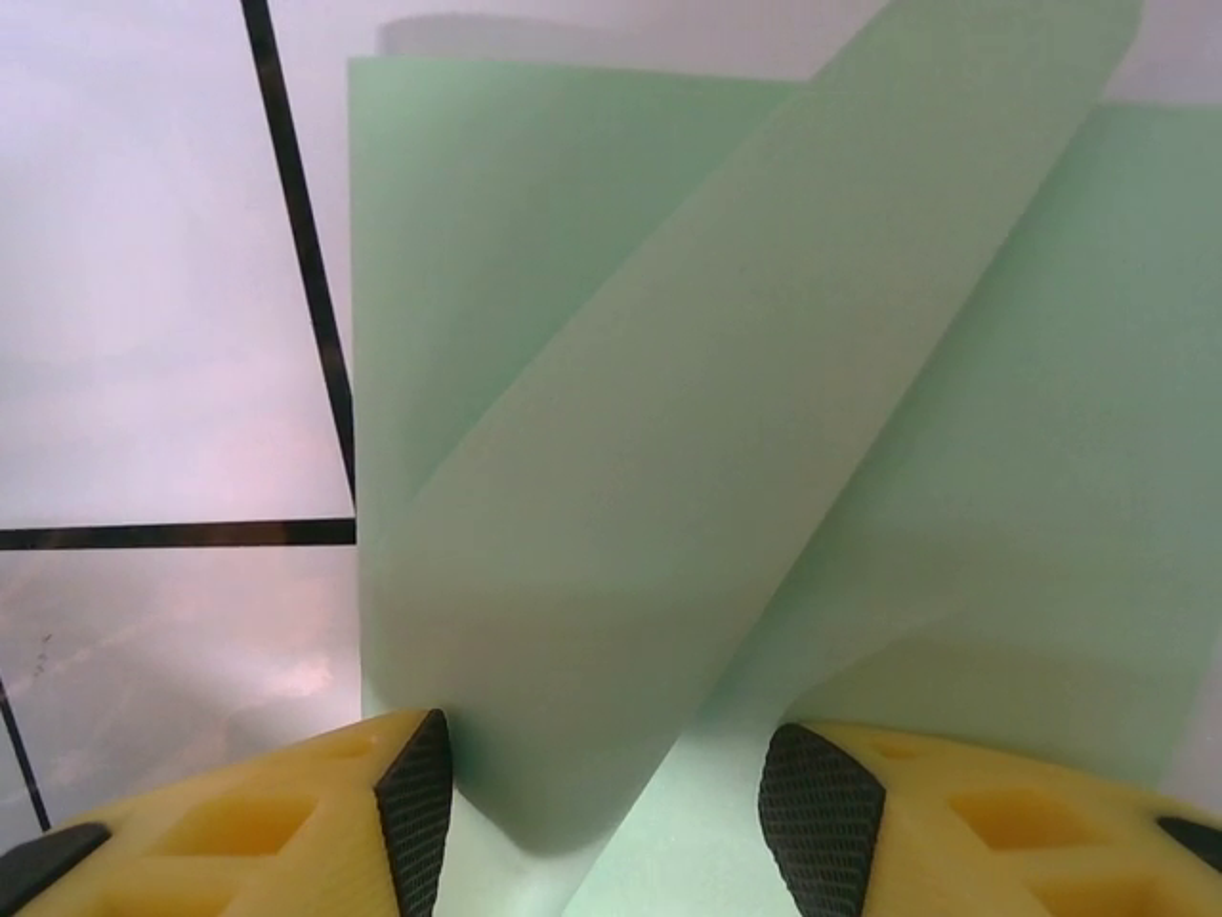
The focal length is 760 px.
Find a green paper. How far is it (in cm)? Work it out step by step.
Location: (1007, 583)
Edge pixels: (851, 481), (1190, 706)
Span in the image = sqrt((1190 - 851)^2 + (706 - 481)^2) = 407 px
Physical span ≈ 3.5 cm
Depth = focal length * physical span / span in the image = 760 * 3.5 / 407 = 6.5 cm
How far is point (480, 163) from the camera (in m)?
0.075
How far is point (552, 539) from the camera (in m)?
0.081
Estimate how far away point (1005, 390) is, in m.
0.064
